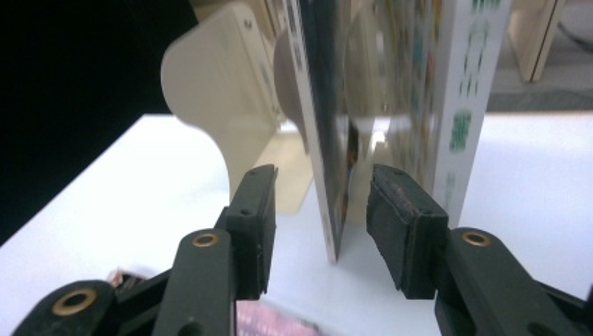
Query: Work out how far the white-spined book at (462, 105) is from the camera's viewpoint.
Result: Somewhere near 12.3 centimetres.
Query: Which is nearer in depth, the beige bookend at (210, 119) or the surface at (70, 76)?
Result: The beige bookend at (210, 119), by the look of it.
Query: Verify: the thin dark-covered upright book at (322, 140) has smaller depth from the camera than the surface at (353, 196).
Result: Yes.
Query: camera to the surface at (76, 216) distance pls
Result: Its depth is about 40.5 centimetres.
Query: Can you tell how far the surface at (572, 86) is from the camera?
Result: The surface at (572, 86) sits about 130.1 centimetres away.
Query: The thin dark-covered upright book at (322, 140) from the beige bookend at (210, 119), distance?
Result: ~16.8 centimetres
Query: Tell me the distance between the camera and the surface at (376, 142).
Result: Somewhere near 36.4 centimetres.
